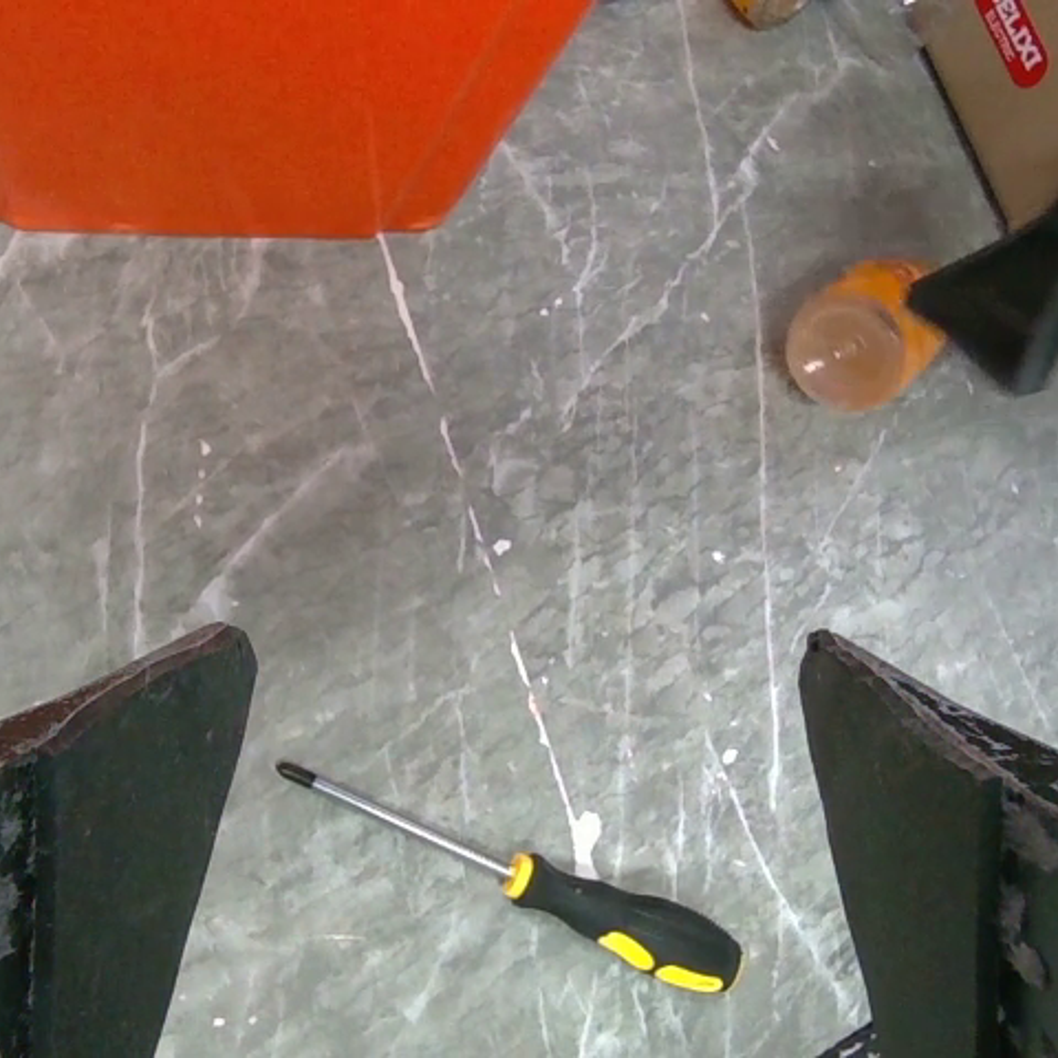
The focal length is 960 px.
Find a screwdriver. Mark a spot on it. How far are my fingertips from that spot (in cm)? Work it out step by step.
Where the fingertips would meet: pixel (522, 647), depth ~ 14.9 cm
Screwdriver: pixel (657, 935), depth ~ 37.0 cm
Ahead = object depth - fingertip depth = 37.0 - 14.9 = 22.1 cm
Right of the fingertips ~ 4.4 cm
Down from the fingertips ~ 13.9 cm
Total distance = sqrt(ahead**2 + right**2 + down**2) = sqrt(22.1**2 + 4.4**2 + 13.9**2) = 26.5 cm
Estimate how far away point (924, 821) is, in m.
0.099
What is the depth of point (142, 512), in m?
0.360
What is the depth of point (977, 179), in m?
0.635
